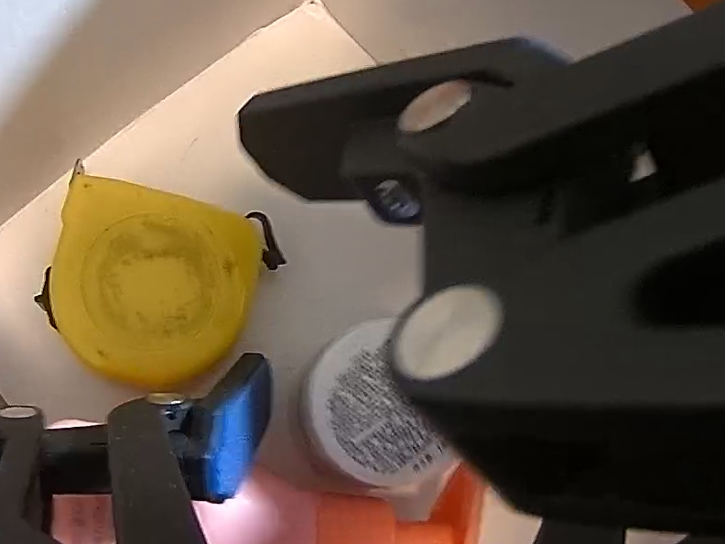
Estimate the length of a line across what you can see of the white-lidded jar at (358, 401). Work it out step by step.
Real span ≈ 3.6 cm
Edges: (332, 343), (399, 491)
Span in the image = √((399 − 332)² + (491 − 343)²) = 162 px
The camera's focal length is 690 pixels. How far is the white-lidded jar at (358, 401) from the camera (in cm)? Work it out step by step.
Depth = focal length × real span / span in the image = 690 × 3.6 / 162 = 15.3 cm
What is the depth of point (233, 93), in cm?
19.7
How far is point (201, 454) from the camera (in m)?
0.098
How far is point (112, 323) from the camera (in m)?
0.147
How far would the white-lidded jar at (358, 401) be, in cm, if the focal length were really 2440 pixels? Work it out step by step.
Depth = focal length × real span / span in the image = 2440 × 3.6 / 162 = 54.2 cm
